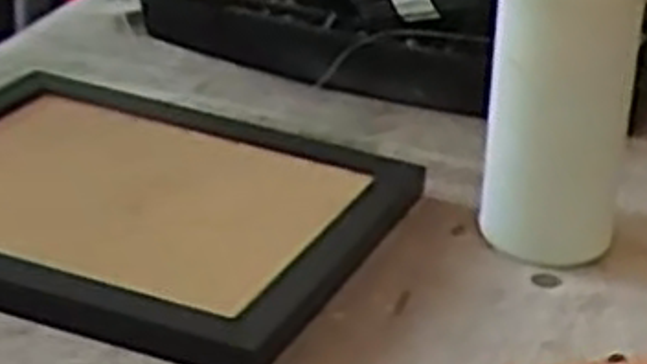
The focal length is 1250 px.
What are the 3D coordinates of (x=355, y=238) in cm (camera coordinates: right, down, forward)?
(1.5, 2.7, 60.0)

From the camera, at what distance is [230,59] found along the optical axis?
33.04 inches

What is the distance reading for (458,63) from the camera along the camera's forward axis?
78.2 centimetres

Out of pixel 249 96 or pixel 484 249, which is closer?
pixel 484 249

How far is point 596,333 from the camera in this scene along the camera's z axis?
1.838 feet

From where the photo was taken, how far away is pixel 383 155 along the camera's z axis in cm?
70.7

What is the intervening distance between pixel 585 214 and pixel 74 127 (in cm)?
27.4

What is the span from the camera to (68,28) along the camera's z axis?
0.853m

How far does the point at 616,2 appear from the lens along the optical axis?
582mm

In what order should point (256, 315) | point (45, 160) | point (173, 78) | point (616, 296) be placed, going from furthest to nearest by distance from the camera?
point (173, 78)
point (45, 160)
point (616, 296)
point (256, 315)

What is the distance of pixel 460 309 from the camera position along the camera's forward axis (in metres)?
0.575

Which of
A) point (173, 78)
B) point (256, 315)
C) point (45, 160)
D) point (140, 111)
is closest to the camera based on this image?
point (256, 315)

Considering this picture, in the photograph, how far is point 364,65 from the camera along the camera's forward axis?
2.579ft

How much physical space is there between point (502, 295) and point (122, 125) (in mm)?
234

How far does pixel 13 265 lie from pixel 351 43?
11.72 inches

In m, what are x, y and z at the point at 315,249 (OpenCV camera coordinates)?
(-0.004, 0.031, 0.575)

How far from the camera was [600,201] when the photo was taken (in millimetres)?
662

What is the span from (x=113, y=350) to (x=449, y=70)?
0.336 meters

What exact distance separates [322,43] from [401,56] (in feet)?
0.167

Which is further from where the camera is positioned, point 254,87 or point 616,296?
point 254,87

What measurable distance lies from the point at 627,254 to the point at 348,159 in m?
0.162

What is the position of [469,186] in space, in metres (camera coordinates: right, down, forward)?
(0.080, 0.002, 0.688)
